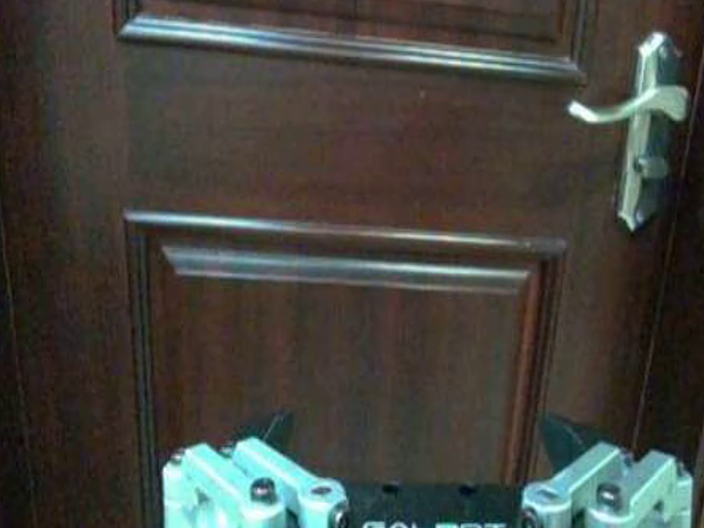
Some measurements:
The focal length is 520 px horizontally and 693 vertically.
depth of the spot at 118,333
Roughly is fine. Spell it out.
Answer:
Fifty-five centimetres
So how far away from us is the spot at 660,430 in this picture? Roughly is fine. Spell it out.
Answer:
Fifty-three centimetres
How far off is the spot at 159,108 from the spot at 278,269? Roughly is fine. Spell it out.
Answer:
Sixteen centimetres
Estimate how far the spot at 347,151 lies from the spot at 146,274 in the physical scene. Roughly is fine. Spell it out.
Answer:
Twenty-two centimetres
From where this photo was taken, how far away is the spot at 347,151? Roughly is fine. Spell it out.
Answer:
Fifty-one centimetres
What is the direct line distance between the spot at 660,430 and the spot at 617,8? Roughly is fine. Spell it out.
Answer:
Thirty-three centimetres
